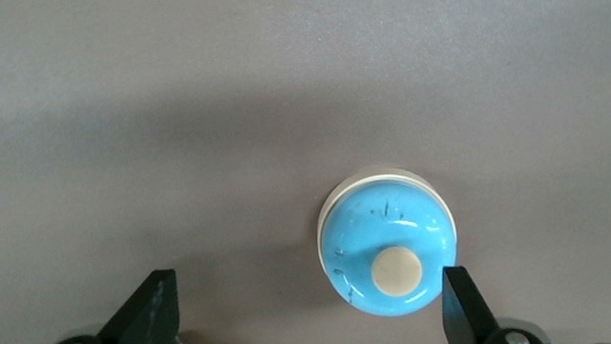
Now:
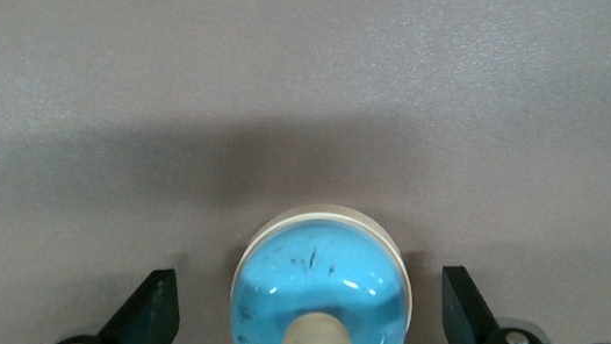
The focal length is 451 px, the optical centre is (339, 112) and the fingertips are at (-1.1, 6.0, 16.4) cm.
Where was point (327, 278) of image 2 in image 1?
[399, 222]
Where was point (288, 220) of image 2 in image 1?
[359, 182]
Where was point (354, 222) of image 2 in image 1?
[409, 179]
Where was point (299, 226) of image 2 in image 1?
[368, 185]
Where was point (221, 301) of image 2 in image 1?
[309, 247]
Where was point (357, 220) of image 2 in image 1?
[410, 178]
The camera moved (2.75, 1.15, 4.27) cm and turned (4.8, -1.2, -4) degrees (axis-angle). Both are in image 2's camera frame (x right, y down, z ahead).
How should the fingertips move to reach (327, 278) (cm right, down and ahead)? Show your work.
In image 1: (399, 222)
Lens distortion: small
Without the rotation = (399, 222) rotated by (-4.8, 1.2, 4) degrees = (401, 268)
Disparity in x = 401 - 327 = 74 px
Pixels from centre = 401 - 339 = 62 px
Depth = (focal length * move right - pixels from centre * move ahead) / disparity = (451 * 2.75 - 62 * 4.27) / 74 = (1240.25 - 264.74) / 74 = 975.51 / 74 = 13.2 cm
Right of the camera = (x - centre x) * depth / focal length = (327 - 339) * 13.2 / 451 = -0.4 cm
Down from the camera = (y - centre y) * depth / focal length = (278 - 112) * 13.2 / 451 = 4.9 cm
Offset = (right, down, depth) - fingertips = (-0.4, 4.9, 13.2) - (-1.1, 6.0, 16.4) = (0.7, -1.1, -3.2) cm
Between the fingers? maybe
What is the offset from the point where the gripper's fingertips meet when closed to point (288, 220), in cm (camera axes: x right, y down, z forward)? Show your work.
In image 1: (359, 182)
Lens distortion: small
Without the rotation = (359, 182) rotated by (-4.8, 1.2, 4) degrees = (363, 223)
Disparity in x = 363 - 288 = 75 px
Pixels from centre = 363 - 339 = 24 px
Depth = (focal length * move right - pixels from centre * move ahead) / disparity = (451 * 2.75 - 24 * 4.27) / 75 = (1240.25 - 102.48) / 75 = 1137.77 / 75 = 15.2 cm
Right of the camera = (x - centre x) * depth / focal length = (288 - 339) * 15.2 / 451 = -1.7 cm
Down from the camera = (y - centre y) * depth / focal length = (220 - 112) * 15.2 / 451 = 3.6 cm
Offset = (right, down, depth) - fingertips = (-1.7, 3.6, 15.2) - (-1.1, 6.0, 16.4) = (-0.6, -2.4, -1.2) cm
Between the fingers? no
